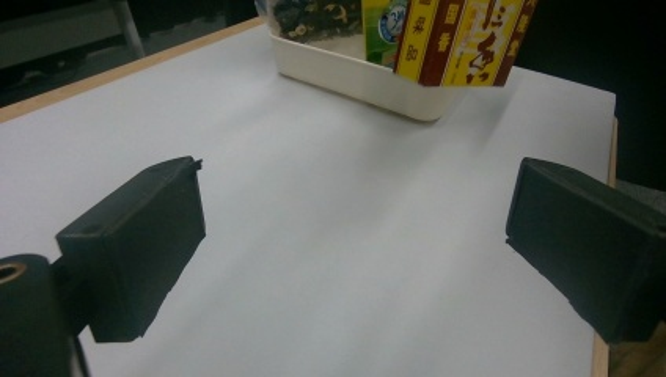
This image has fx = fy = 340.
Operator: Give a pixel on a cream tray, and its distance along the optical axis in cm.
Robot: (354, 74), 35.7 centimeters
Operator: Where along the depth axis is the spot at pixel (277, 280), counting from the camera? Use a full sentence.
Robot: The photo places the spot at pixel (277, 280) at a depth of 21.7 centimeters.
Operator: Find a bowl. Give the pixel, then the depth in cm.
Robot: I don't see the bowl anywhere in the frame.
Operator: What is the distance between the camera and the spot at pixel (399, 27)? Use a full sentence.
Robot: The spot at pixel (399, 27) is at a depth of 33.0 centimeters.
